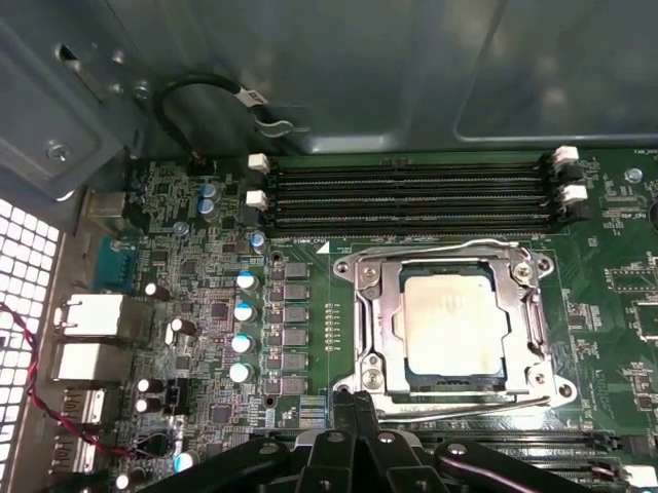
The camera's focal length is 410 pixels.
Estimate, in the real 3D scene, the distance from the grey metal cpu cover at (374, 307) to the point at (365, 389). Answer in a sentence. I'd say 0.037 m.
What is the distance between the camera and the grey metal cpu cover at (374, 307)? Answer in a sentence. It's 0.182 m away.
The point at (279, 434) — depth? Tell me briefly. 0.171 m, roughly.
